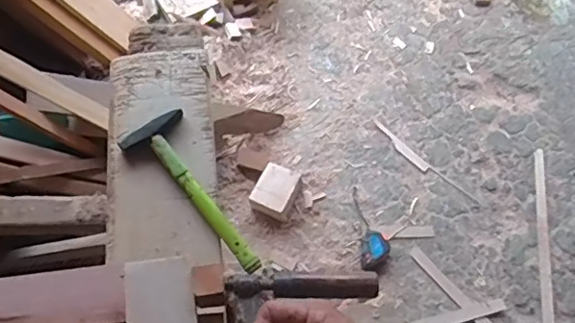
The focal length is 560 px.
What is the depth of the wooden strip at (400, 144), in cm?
155.1
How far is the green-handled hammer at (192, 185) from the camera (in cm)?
70.1
